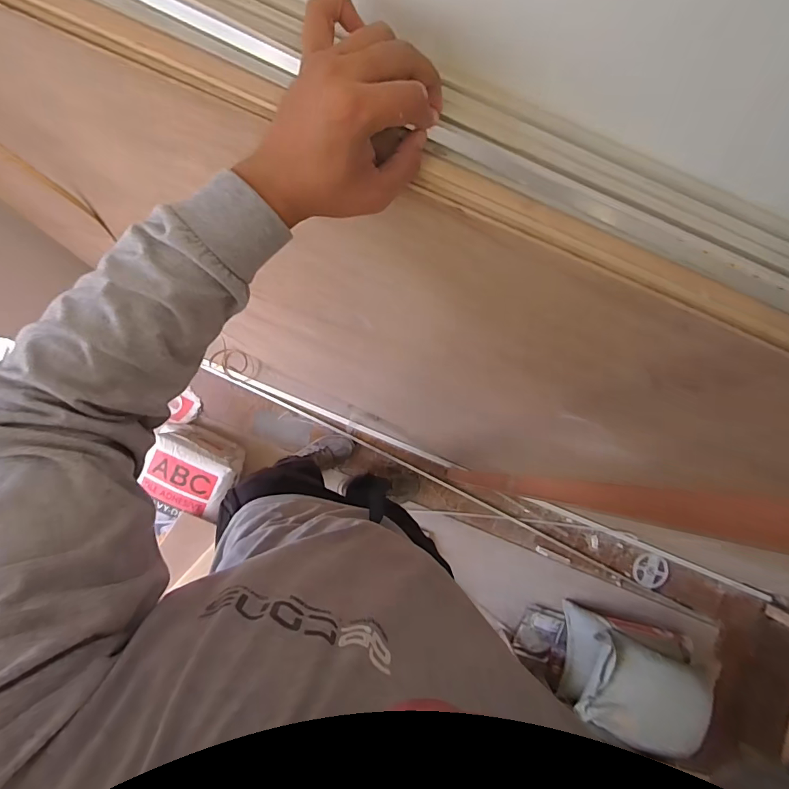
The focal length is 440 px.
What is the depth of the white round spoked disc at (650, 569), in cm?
156.8
